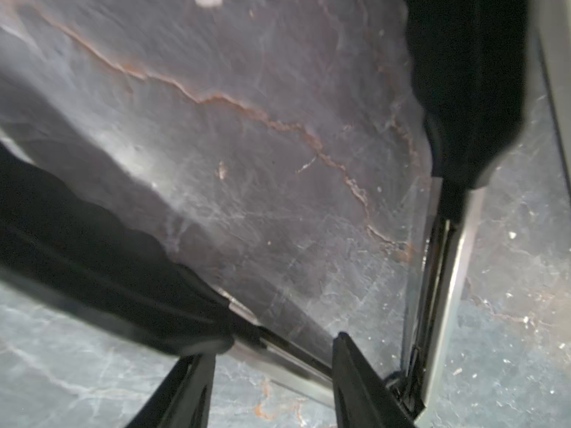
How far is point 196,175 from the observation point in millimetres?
80

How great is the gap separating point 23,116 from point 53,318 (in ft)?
0.198

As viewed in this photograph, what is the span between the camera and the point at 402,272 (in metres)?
0.124

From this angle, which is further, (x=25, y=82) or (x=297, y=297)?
(x=297, y=297)

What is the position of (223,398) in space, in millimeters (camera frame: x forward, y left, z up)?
(115, 29, -79)

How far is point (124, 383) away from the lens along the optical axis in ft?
0.316

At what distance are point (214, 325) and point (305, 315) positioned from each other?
43mm

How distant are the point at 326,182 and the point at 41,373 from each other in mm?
121

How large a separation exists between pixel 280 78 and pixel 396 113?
0.047 meters

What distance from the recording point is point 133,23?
6.2 cm

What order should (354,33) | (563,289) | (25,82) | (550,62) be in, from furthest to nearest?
(563,289) → (550,62) → (354,33) → (25,82)

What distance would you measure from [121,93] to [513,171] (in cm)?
16.4

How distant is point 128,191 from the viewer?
0.246ft

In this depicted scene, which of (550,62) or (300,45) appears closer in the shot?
(300,45)

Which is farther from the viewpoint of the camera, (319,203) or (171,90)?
(319,203)

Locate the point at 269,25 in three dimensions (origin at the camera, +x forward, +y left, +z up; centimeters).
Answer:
(7.2, 0.5, 5.3)

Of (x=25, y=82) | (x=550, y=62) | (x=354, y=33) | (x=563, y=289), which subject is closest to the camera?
(x=25, y=82)

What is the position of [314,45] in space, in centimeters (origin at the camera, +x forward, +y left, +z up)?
(7.8, -0.9, 5.0)

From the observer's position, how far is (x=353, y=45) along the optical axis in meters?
0.082

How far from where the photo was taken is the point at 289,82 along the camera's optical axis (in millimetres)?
79

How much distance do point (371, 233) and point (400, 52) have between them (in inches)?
2.54

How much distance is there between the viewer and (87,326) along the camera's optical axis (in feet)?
0.276

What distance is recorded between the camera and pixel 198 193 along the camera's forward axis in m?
0.082
